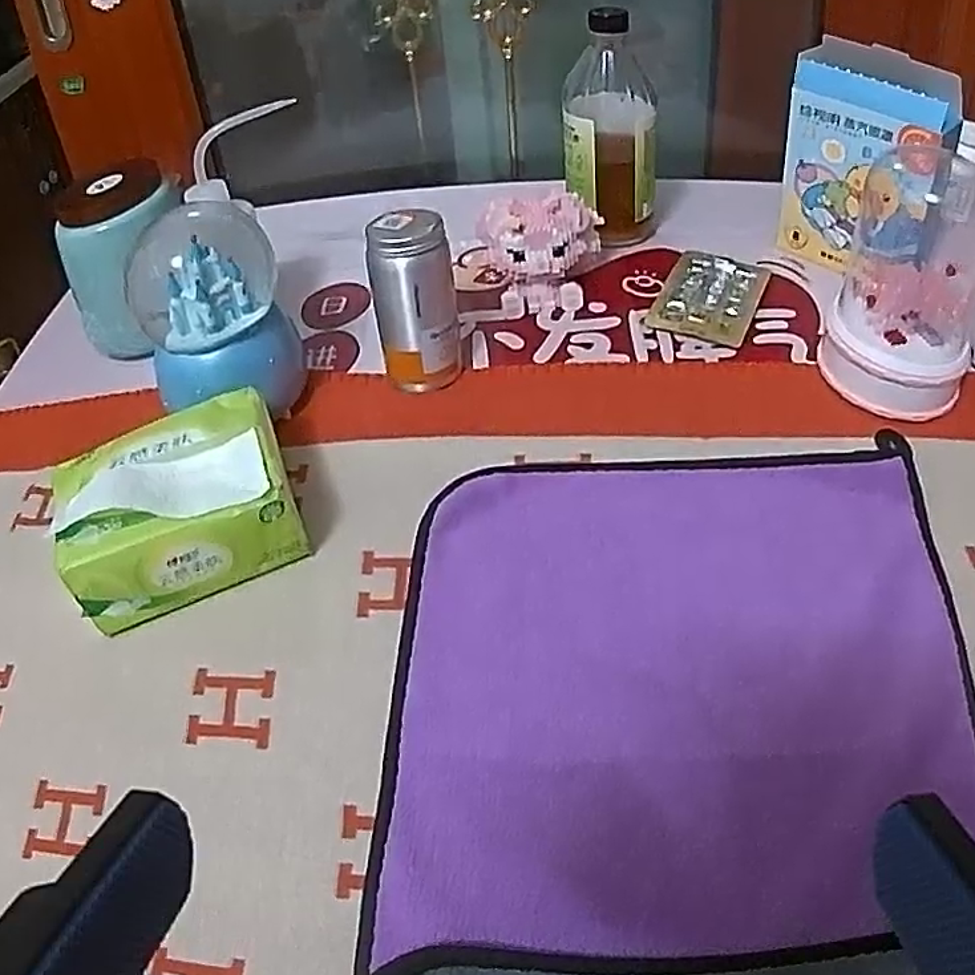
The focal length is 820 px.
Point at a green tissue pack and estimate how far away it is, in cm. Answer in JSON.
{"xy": [178, 512], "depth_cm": 39.2}
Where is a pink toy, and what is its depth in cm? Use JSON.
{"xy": [539, 242], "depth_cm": 54.0}
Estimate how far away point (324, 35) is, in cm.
64.0
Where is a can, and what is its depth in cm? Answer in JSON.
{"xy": [407, 242], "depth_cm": 45.4}
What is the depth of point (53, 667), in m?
0.411
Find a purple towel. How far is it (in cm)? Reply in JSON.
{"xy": [672, 686], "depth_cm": 38.4}
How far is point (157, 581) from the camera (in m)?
0.404
